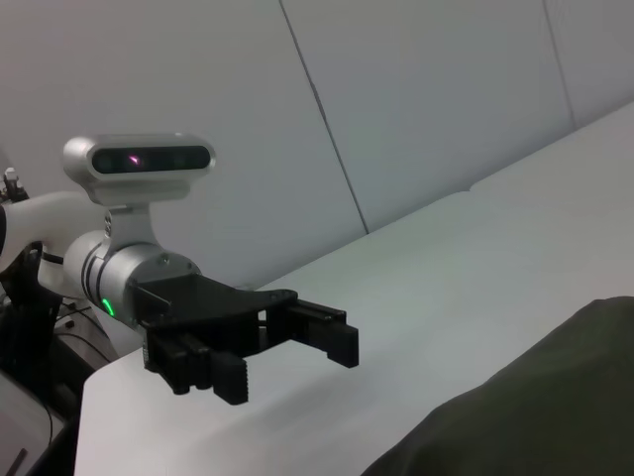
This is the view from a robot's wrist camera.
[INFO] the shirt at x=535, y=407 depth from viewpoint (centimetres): 40
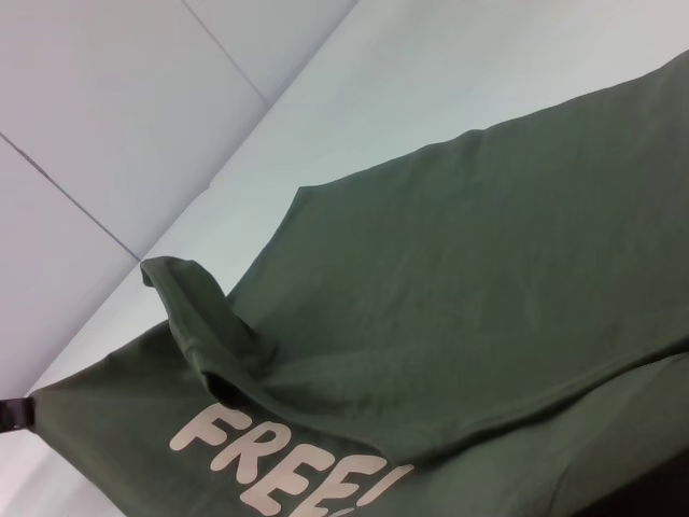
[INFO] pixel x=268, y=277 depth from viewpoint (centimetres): 64
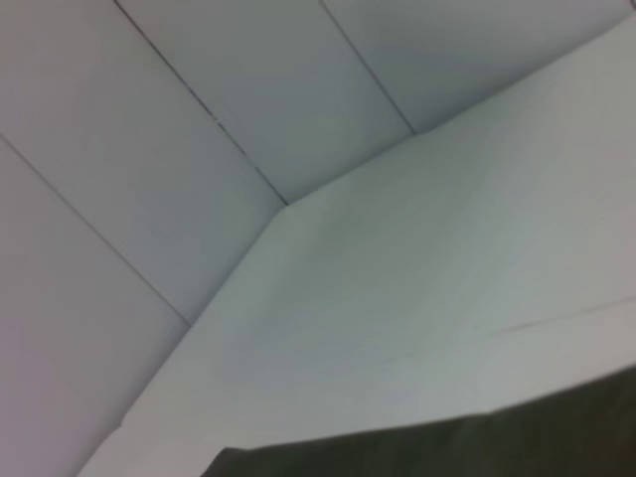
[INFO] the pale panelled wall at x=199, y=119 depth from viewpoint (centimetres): 125
